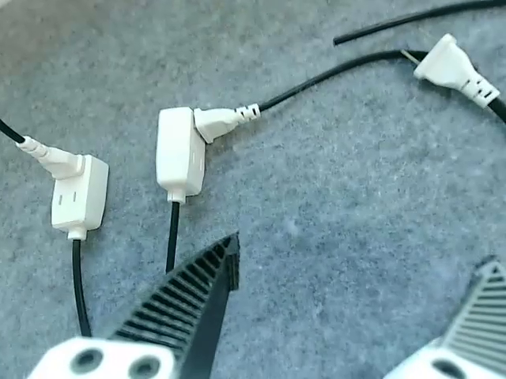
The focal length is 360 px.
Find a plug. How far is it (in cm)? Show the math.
Position in the image: (179, 144)
Edge pixels: (180, 107), (180, 202)
Apparent size = 202 - 107 = 95 px
True size ≈ 5.6 cm
Depth = focal length · true size / apparent size = 360 · 5.6 / 95 = 21.2 cm
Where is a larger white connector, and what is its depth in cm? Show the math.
Position in the image: (447, 67)
Edge pixels: (429, 52), (484, 106)
Apparent size = √((484 - 429)² + (106 - 52)²) = 77 px
True size ≈ 3.9 cm
Depth = focal length · true size / apparent size = 360 · 3.9 / 77 = 18.2 cm
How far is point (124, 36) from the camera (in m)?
0.30
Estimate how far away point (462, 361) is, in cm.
6.6
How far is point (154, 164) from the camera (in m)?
0.24
